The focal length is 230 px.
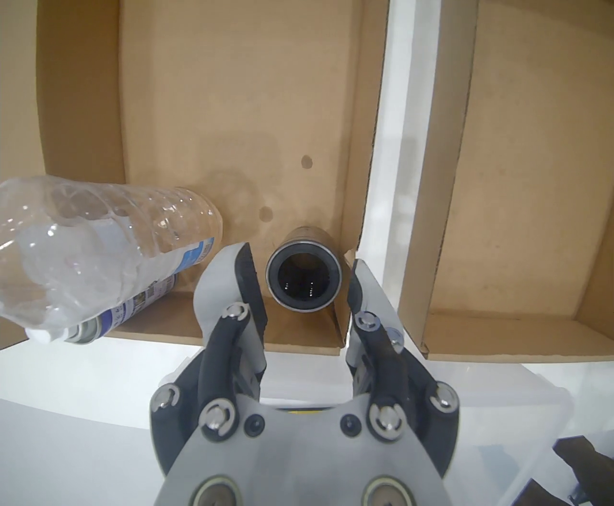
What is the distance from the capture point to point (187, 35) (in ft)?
0.565

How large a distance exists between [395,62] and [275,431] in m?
0.250

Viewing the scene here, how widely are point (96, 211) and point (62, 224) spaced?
0.016 metres

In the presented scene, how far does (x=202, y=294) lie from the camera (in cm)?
10.6

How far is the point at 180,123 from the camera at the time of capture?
191mm

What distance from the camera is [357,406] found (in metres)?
0.064

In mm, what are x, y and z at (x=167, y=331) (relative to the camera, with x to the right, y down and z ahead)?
(-106, 54, 176)

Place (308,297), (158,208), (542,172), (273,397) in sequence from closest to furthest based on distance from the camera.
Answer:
(158,208), (308,297), (542,172), (273,397)

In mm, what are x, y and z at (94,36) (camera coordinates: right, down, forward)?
(-160, -175, 154)

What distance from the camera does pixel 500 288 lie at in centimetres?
22.0

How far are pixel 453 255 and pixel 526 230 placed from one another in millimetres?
73

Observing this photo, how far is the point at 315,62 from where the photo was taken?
0.175 metres

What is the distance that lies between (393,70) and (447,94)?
0.055 metres

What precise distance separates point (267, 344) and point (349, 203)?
12.6 centimetres

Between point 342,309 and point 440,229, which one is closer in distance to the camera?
point 440,229

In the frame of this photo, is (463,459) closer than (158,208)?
No

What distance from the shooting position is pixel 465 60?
0.406 feet

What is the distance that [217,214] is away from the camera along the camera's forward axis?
205 mm

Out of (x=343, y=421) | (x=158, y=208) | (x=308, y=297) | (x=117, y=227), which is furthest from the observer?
(x=308, y=297)

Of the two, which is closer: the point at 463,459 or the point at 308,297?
the point at 308,297

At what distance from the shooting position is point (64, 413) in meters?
0.298

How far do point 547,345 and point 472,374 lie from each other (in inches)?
3.67

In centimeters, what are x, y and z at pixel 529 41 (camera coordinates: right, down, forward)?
(19.0, -18.5, 16.2)
